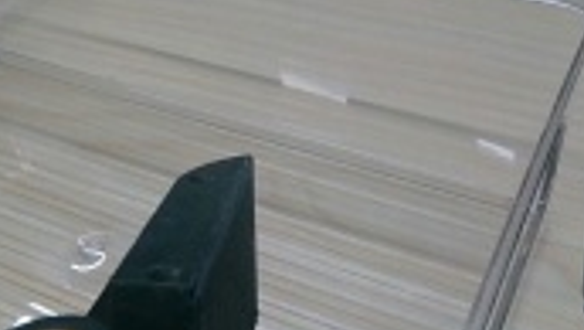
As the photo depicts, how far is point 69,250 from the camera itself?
243 mm

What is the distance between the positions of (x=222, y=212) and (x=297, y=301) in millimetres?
136

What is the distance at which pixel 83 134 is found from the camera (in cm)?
28.9

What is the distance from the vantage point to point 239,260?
90mm

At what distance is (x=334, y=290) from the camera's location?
0.725ft

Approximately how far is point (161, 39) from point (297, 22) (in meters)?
0.061

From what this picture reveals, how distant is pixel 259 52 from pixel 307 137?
63 millimetres

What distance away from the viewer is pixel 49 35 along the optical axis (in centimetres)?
34.6

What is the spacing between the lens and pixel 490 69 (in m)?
0.303

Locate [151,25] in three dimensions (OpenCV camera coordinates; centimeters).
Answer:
(-6.4, -6.4, 34.7)

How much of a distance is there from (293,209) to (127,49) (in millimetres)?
129

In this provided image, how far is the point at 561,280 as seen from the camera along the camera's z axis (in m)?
0.217

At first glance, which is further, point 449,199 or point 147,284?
point 449,199

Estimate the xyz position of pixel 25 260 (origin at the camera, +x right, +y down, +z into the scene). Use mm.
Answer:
(-83, 30, 241)

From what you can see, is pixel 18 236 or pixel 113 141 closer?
pixel 18 236

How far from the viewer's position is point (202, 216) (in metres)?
0.088

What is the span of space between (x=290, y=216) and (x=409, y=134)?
6.0cm

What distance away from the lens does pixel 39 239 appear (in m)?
0.248

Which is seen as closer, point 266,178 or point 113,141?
point 266,178

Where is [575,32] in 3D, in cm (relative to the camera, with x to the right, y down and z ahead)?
(12.7, -5.9, 32.0)

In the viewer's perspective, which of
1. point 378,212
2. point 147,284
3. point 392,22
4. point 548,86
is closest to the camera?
point 147,284

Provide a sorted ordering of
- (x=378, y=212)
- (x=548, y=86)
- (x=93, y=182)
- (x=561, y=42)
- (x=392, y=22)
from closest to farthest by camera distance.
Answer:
(x=378, y=212) < (x=93, y=182) < (x=548, y=86) < (x=561, y=42) < (x=392, y=22)

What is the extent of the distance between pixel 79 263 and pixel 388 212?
10.0 centimetres
